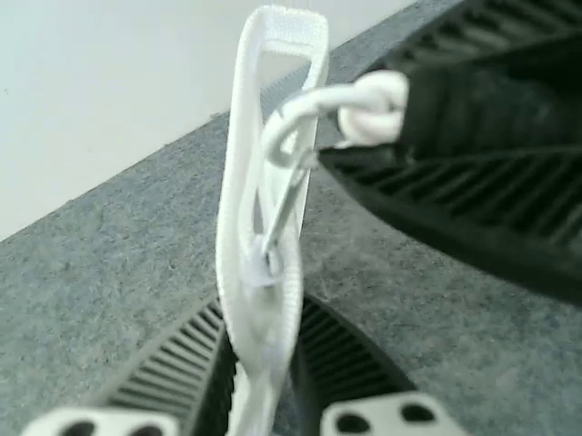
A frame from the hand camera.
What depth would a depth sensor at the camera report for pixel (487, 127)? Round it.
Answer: 6 centimeters.
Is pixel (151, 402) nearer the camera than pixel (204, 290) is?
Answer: Yep.
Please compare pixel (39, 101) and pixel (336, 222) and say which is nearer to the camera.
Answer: Pixel (336, 222).
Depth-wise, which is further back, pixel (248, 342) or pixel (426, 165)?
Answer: Pixel (248, 342).
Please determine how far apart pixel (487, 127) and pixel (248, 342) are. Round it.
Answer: 7 centimeters.
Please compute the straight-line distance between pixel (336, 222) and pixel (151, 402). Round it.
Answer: 29 centimeters.
